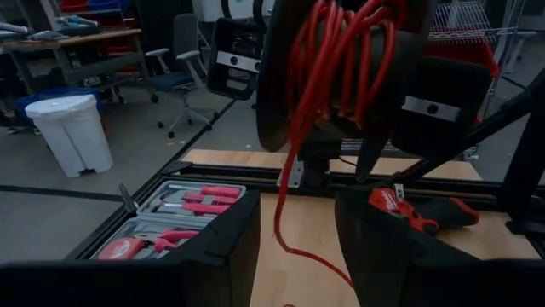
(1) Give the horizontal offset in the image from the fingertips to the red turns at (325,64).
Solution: right by 0.4 cm
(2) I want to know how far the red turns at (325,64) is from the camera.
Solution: 7.7 cm
